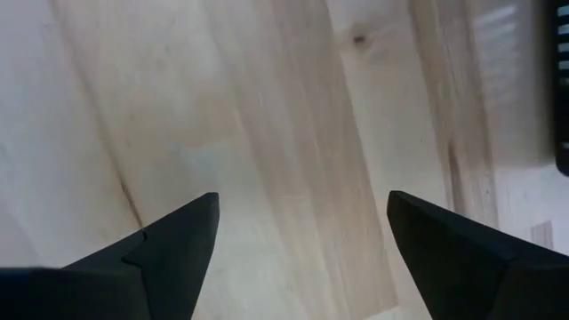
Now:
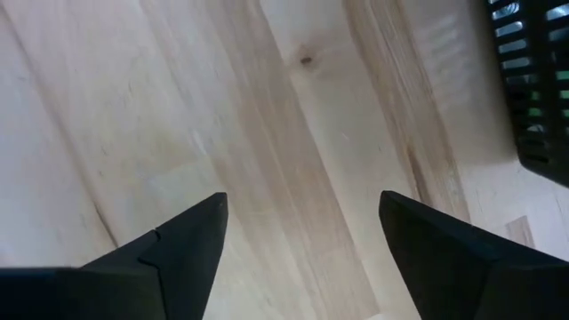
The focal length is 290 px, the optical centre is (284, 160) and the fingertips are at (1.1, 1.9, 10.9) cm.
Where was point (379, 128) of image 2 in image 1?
[423, 119]
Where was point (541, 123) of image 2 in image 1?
out of view
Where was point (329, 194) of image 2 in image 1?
[365, 184]
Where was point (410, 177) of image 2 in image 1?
[446, 173]
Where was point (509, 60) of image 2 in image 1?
[565, 61]
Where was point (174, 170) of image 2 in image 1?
[208, 144]
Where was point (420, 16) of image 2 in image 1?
[482, 3]
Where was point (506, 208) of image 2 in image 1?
[533, 211]
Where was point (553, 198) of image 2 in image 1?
out of view
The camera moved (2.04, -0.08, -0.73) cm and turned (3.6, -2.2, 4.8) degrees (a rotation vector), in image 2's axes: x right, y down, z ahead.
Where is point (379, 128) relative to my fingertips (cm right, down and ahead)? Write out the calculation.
Same point in image 1: (423, 119)
Lens distortion: small
Without the rotation = (423, 119) rotated by (-3.6, 2.2, -4.8) degrees = (432, 125)
Disparity in x = 432 − 379 = 53 px
Pixels from centre = 432 − 284 = 148 px
Depth = (focal length × move right − pixels from centre × move ahead) / disparity = (290 × 2.04 − 148 × (-0.73)) / 53 = (591.6 − (-108.04)) / 53 = 699.64 / 53 = 13.2 cm
Right of the camera = (x − centre x) × depth / focal length = (379 − 284) × 13.2 / 290 = 4.3 cm
Down from the camera = (y − centre y) × depth / focal length = (128 − 160) × 13.2 / 290 = -1.5 cm
From the fingertips = (right, down, depth) − fingertips = (4.3, -1.5, 13.2) − (1.1, 1.9, 10.9) = (3.2, -3.4, 2.3) cm
Between the fingers? no
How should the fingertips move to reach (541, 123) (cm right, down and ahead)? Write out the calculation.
Same point in image 1: out of view, so can't triangulate
Depth ≈ 11.6 cm
Right of the camera ≈ 10.5 cm
Down from the camera ≈ -1.5 cm
From the fingertips = (right, down, depth) − fingertips = (10.5, -1.5, 11.6) − (1.1, 1.9, 10.9) = (9.4, -3.4, 0.7) cm
Between the fingers? no
